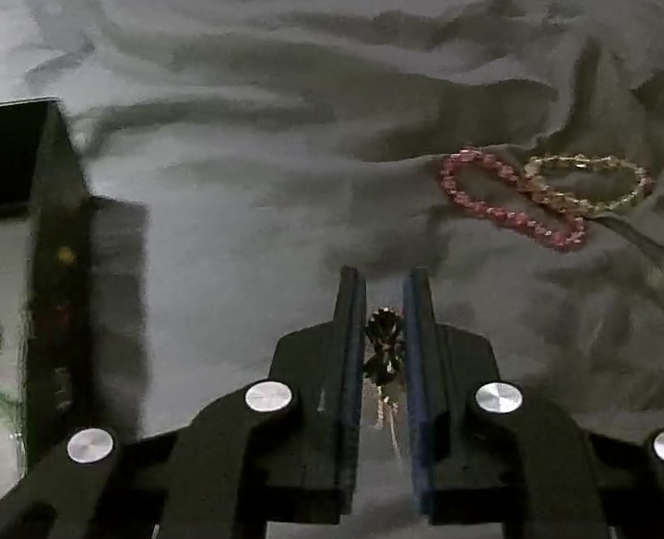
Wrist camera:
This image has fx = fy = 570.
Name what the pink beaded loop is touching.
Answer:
A pale yellowish beaded loop
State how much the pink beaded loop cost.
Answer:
I can't tell what it cost from the photo.
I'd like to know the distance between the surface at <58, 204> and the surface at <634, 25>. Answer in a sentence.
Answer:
The distance from the surface at <58, 204> to the surface at <634, 25> is 14.3 in.
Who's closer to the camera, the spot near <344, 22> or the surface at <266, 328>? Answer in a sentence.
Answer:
Comparing the spot near <344, 22> with the surface at <266, 328>, the nearer to the camera is the surface at <266, 328>.
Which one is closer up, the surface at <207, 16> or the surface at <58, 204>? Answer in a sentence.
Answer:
From the camera's viewpoint, the closer of the surface at <207, 16> and the surface at <58, 204> is the surface at <58, 204>.
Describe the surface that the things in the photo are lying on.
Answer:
They are lying on a wrinkled grey cloth.
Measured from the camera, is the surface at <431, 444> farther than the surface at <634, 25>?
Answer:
no
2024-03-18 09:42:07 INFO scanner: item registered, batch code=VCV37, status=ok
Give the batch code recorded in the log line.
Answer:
The batch code is VCV37.
